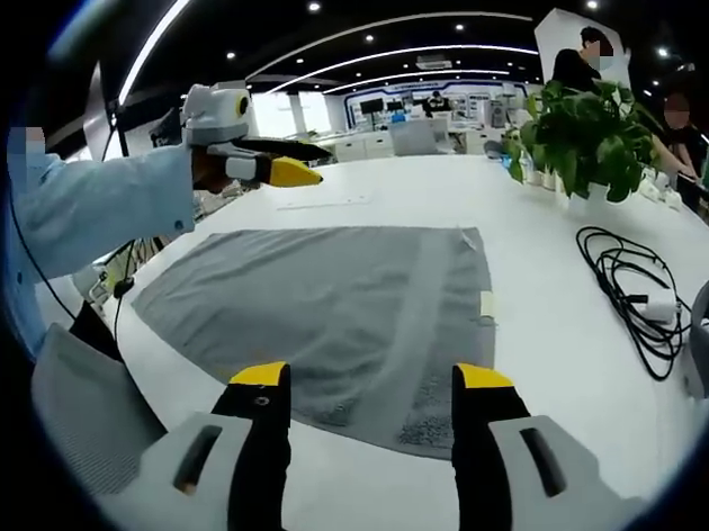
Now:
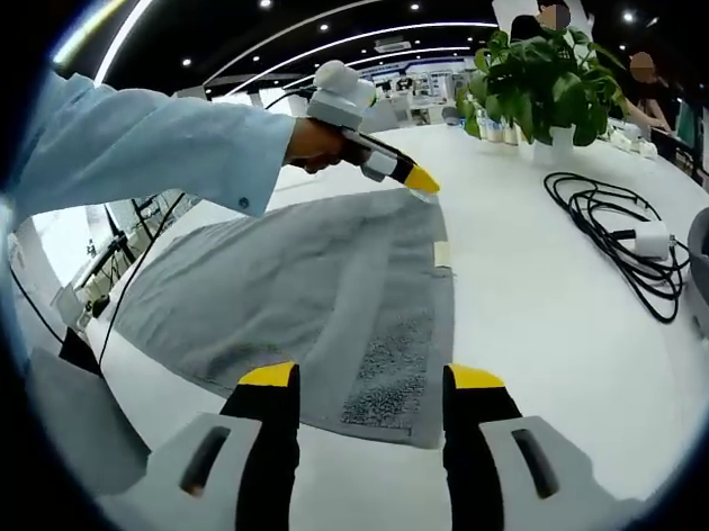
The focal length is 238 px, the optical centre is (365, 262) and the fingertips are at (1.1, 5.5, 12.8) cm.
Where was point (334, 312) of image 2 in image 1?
[393, 347]
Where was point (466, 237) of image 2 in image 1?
[507, 289]
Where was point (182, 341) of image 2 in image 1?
[228, 351]
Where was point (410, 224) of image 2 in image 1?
[459, 269]
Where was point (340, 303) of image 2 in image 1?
[397, 339]
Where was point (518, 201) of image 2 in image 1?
[551, 255]
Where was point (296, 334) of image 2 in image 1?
[357, 364]
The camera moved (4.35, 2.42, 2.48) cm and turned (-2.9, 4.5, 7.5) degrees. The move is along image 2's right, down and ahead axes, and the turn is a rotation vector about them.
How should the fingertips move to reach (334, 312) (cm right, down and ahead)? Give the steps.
Same point in image 1: (393, 347)
Lens distortion: small
Corrected for the turn = (393, 347) rotated by (2.9, -4.5, -7.5) degrees = (384, 330)
Shift in x = 384 − 334 = 50 px
Pixels from centre = 384 − 365 = 19 px
Depth = (focal length × move right − pixels from centre × move ahead) / shift = (238 × 4.35 − 19 × 2.48) / 50 = (1035.3 − 47.12) / 50 = 988.18 / 50 = 19.8 cm
Right of the camera = (x − centre x) × depth / focal length = (334 − 365) × 19.8 / 238 = -2.6 cm
Down from the camera = (y − centre y) × depth / focal length = (312 − 262) × 19.8 / 238 = 4.2 cm
From the fingertips = (right, down, depth) − fingertips = (-2.6, 4.2, 19.8) − (1.1, 5.5, 12.8) = (-3.7, -1.3, 7.0) cm
Would closing now pinch that exact spot? no
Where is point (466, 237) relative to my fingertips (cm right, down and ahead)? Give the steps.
Same point in image 1: (507, 289)
Lens distortion: too large to triangulate
Depth ≈ 22.6 cm
Right of the camera ≈ 10.3 cm
Down from the camera ≈ -2.5 cm
From the fingertips = (right, down, depth) − fingertips = (10.3, -2.5, 22.6) − (1.1, 5.5, 12.8) = (9.2, -8.0, 9.8) cm
Would closing now pinch that exact spot? no
